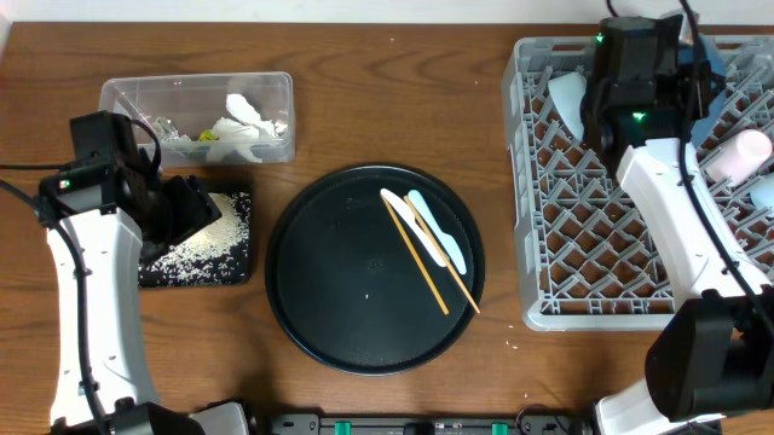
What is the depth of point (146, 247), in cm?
66.4
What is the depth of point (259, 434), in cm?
71.2
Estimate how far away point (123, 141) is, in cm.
58.0
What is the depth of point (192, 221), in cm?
66.5
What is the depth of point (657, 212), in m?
0.52
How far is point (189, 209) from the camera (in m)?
0.67
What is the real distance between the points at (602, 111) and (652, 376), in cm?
28.1
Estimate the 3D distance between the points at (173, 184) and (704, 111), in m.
0.63
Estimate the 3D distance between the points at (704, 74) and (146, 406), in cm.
65.4
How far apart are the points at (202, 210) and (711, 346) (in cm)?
54.2
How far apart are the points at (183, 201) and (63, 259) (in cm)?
22.2
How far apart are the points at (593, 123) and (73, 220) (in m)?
0.51
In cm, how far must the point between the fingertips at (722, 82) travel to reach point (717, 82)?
1.6
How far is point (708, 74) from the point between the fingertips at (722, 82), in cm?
9.4
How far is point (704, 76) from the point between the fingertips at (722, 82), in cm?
10.4
